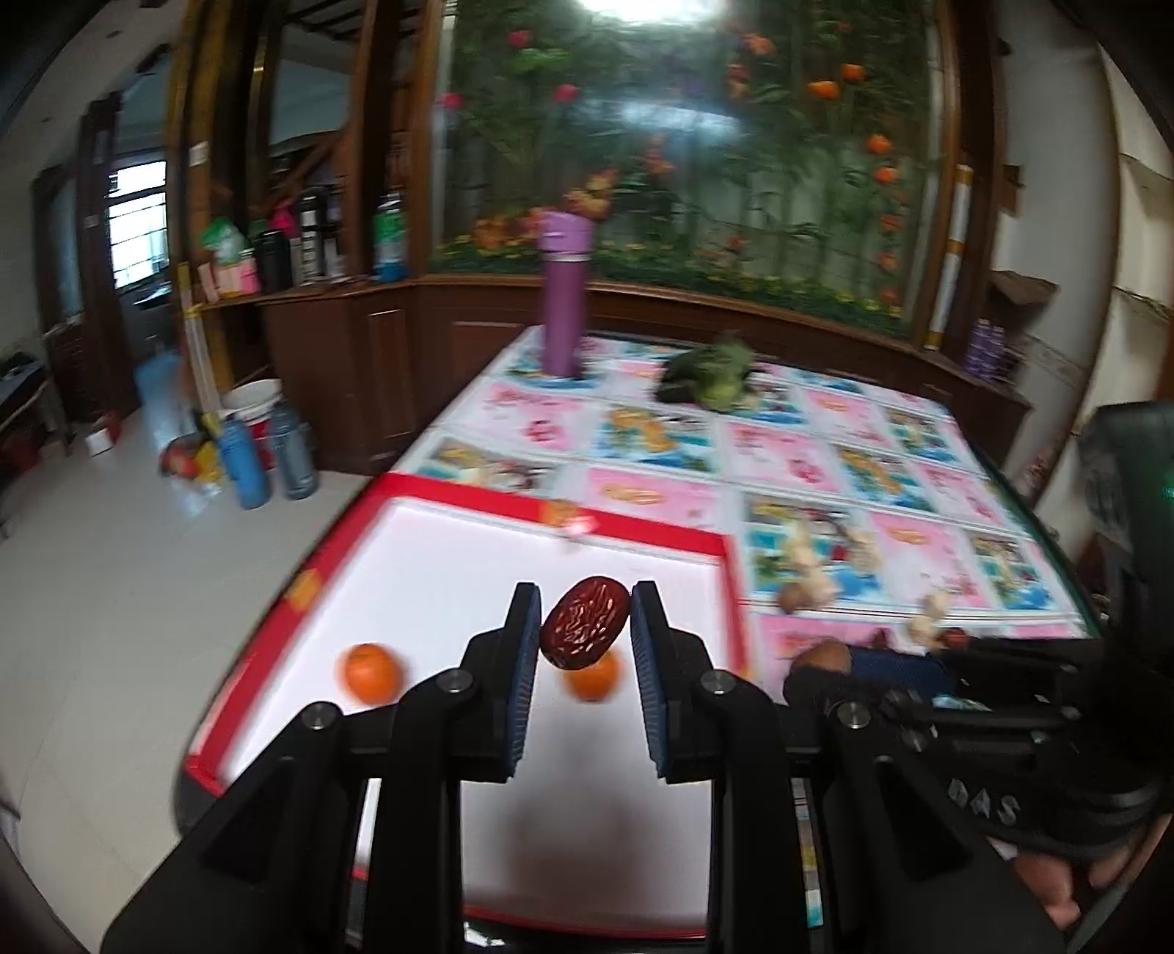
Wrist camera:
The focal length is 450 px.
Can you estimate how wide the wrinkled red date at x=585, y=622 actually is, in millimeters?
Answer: About 19 millimeters.
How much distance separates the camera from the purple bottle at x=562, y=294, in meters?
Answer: About 0.544 meters.
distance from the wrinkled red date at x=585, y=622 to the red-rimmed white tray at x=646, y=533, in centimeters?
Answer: About 20.8 centimeters.
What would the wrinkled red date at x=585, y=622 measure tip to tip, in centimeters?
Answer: About 2.9 centimeters.
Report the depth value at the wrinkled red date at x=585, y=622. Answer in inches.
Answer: About 4.6 inches.
